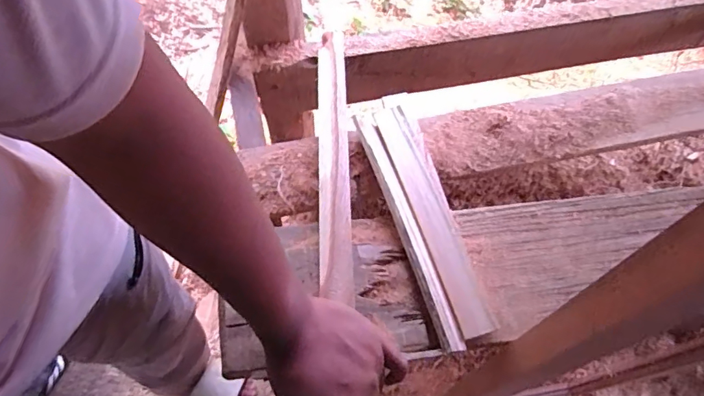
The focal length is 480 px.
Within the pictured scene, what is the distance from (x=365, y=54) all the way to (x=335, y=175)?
0.245 metres

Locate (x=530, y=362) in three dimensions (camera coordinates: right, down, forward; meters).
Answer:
(0.155, 0.142, 0.416)

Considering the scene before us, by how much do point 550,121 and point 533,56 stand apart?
219mm

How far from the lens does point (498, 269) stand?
537mm

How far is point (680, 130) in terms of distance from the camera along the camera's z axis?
0.613m

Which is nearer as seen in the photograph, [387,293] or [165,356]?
[387,293]

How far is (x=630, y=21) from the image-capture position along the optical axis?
75.0 centimetres

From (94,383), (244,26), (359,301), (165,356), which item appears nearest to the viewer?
(359,301)

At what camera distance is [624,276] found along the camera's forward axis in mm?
291

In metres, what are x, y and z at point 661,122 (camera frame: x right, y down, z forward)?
(0.399, -0.097, 0.617)

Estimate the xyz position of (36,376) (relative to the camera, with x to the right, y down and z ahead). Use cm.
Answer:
(-30.7, 17.4, 46.7)

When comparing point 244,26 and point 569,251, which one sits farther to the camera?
point 244,26

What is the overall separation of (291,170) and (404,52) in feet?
0.892

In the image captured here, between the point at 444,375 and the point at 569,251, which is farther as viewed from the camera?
the point at 444,375

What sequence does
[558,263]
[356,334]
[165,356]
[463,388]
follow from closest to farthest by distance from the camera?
[356,334] < [558,263] < [165,356] < [463,388]

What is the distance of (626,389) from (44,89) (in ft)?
4.204

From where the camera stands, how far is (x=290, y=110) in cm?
77.7

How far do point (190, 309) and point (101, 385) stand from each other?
606mm

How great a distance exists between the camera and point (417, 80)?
789 mm

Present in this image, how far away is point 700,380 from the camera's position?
1097 mm

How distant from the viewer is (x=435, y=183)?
0.566 metres

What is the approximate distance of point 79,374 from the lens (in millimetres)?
1224

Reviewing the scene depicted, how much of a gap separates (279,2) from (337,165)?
0.257m
